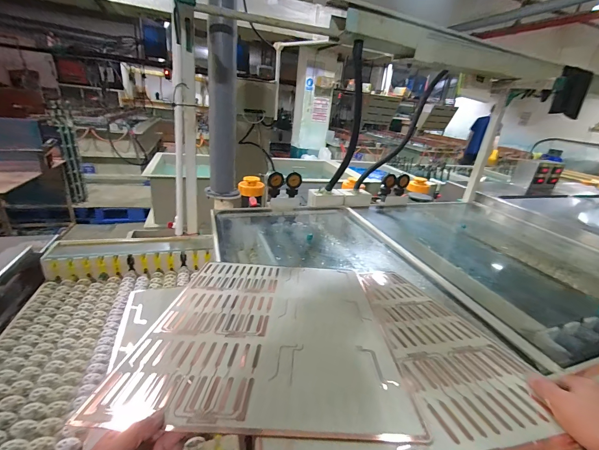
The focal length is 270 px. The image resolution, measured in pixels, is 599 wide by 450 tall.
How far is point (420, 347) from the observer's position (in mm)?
476

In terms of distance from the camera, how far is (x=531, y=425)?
0.339 m

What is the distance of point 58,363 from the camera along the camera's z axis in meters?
0.662

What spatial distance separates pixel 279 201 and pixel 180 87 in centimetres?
61.2

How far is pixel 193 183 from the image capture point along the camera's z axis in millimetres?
1145

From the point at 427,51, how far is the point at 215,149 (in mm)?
962

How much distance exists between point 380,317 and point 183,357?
37.3 cm

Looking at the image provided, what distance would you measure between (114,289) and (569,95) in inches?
92.15

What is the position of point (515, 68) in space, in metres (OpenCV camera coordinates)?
(1.070, -0.776, 1.347)

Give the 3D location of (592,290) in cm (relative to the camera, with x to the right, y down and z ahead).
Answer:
(124.6, 28.0, 116.2)

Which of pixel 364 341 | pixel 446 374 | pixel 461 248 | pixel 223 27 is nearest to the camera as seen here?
pixel 446 374

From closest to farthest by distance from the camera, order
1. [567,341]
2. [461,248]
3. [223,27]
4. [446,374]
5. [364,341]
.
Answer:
[446,374] → [364,341] → [567,341] → [223,27] → [461,248]

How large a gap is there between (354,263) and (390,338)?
0.407 metres

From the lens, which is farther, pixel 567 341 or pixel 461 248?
pixel 461 248

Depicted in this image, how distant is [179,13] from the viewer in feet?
2.633

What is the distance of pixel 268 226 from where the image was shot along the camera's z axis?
125.8 cm

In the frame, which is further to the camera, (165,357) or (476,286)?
(476,286)

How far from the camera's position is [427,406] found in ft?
1.179

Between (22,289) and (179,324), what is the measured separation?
79.6 cm

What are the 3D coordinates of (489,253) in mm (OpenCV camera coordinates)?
(776, 117, 1112)

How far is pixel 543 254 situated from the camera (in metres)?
1.331

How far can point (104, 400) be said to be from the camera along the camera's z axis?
1.175 feet

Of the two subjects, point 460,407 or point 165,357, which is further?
point 165,357
